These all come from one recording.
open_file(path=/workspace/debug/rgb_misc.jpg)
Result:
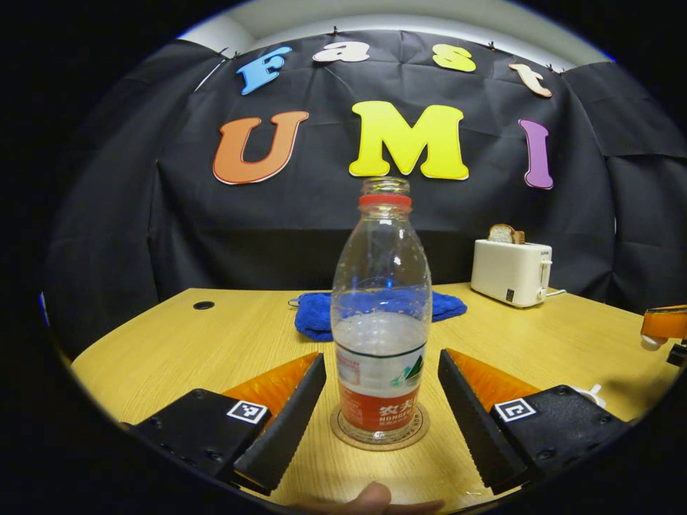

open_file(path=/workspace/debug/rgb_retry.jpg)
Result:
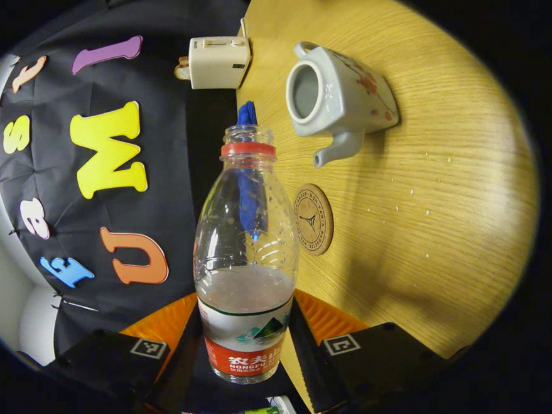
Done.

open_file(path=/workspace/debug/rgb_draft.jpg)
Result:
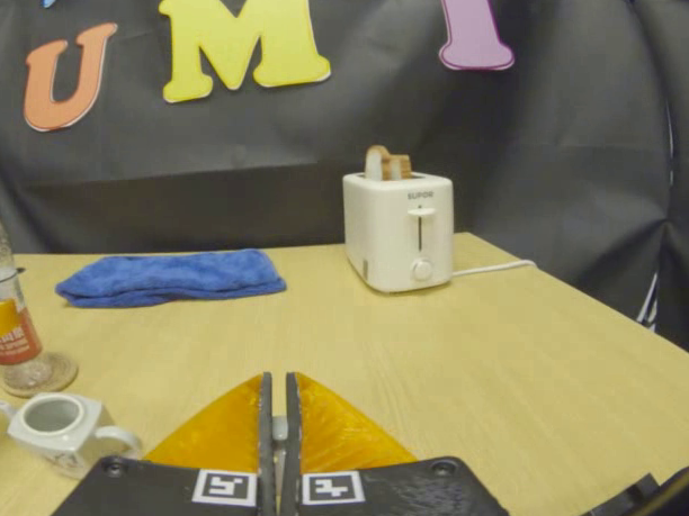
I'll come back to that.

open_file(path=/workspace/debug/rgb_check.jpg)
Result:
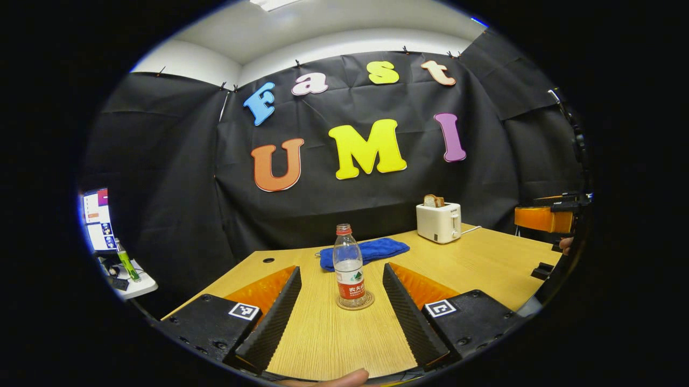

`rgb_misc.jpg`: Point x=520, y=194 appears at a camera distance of 0.519 metres.
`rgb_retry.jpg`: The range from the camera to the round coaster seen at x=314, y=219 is 0.227 metres.
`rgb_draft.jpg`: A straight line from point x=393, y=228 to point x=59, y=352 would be 0.440 metres long.
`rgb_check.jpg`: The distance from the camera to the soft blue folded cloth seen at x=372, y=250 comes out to 0.562 metres.
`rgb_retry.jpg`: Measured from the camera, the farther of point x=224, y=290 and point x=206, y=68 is point x=206, y=68.
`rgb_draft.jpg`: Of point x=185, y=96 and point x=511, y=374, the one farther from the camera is point x=185, y=96.
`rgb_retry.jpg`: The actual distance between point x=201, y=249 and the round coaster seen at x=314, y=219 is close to 0.157 metres.
